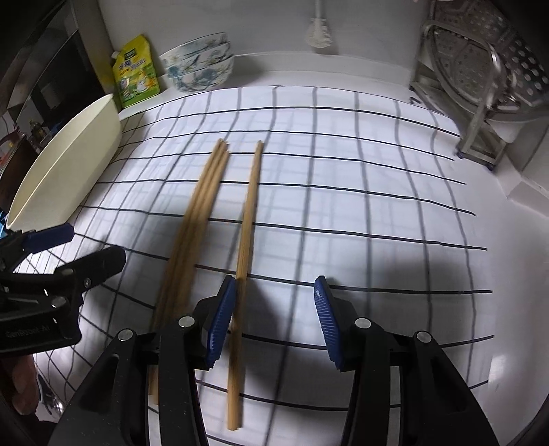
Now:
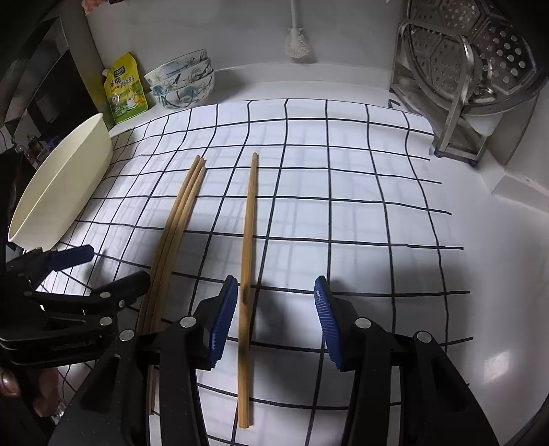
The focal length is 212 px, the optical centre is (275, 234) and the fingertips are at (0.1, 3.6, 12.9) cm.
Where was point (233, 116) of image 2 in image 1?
[257, 100]
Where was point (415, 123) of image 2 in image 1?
[442, 123]
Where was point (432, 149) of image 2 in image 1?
[455, 149]
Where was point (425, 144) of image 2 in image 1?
[450, 145]
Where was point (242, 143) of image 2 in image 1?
[267, 129]
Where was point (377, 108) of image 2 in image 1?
[407, 104]
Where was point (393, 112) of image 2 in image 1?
[421, 109]
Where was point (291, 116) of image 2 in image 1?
[320, 105]
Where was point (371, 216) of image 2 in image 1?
[405, 212]
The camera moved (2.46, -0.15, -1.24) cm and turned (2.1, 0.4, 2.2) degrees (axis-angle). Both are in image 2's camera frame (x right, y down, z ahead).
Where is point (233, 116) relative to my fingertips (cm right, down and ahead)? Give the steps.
Same point in image 1: (257, 100)
Lens distortion: too large to triangulate
Depth ≈ 23.6 cm
Right of the camera ≈ -5.4 cm
Down from the camera ≈ -15.1 cm
From the fingertips = (right, down, depth) - fingertips = (-5.4, -15.1, 23.6) - (0.1, 3.6, 12.9) = (-5.5, -18.7, 10.7) cm
Would closing now pinch that exact spot? no
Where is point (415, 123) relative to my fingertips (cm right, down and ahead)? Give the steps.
Same point in image 1: (442, 123)
Lens distortion: too large to triangulate
Depth ≈ 17.5 cm
Right of the camera ≈ 15.8 cm
Down from the camera ≈ -12.5 cm
From the fingertips = (right, down, depth) - fingertips = (15.8, -12.5, 17.5) - (0.1, 3.6, 12.9) = (15.7, -16.1, 4.6) cm
Would closing now pinch that exact spot? no
